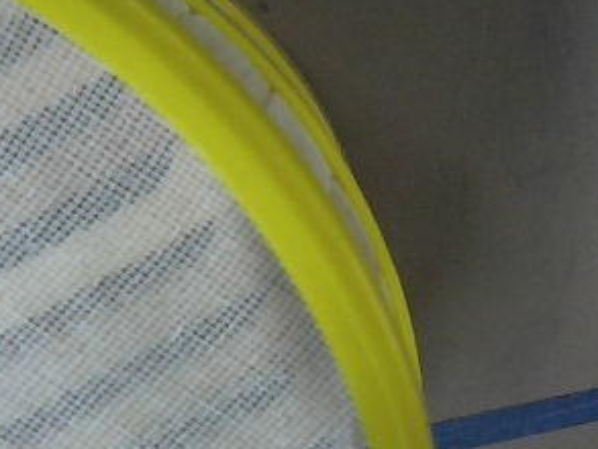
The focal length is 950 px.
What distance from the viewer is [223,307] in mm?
153

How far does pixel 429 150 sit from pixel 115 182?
11.4 cm

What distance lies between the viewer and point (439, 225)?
0.813 feet

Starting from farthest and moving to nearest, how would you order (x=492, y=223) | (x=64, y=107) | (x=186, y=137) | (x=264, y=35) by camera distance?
(x=492, y=223), (x=264, y=35), (x=64, y=107), (x=186, y=137)

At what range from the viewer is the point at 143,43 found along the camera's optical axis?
0.362 ft

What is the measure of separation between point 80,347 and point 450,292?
0.401ft

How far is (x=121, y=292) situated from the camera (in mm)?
154

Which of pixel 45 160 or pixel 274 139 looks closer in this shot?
pixel 274 139

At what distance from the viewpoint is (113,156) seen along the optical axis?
146 millimetres

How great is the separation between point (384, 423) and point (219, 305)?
39 millimetres

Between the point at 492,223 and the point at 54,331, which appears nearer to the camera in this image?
the point at 54,331

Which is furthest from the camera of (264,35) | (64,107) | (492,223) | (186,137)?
(492,223)

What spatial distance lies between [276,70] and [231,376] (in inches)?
3.59

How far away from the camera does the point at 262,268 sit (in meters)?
0.149

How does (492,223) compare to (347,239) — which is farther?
(492,223)

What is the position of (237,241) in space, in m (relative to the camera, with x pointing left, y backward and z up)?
(0.009, -0.149, -0.003)

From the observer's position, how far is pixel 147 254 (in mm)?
151

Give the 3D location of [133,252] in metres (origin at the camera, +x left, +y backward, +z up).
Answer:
(0.026, -0.152, -0.004)

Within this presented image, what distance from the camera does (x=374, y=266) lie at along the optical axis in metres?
0.135

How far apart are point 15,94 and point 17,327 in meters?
0.038

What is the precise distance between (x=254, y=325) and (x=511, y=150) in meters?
0.114

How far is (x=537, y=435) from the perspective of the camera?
0.264 m

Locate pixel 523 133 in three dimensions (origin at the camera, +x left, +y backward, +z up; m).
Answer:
(-0.058, -0.241, 0.023)
